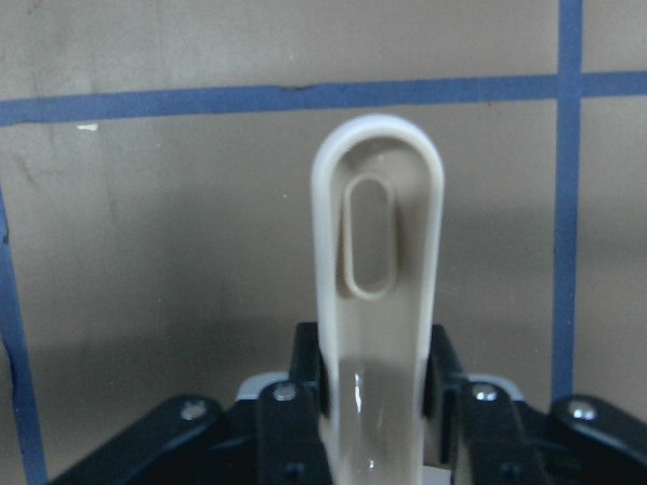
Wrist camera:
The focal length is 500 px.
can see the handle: Yes.
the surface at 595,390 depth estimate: 221 millimetres.
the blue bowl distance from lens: Blue bowl not found.
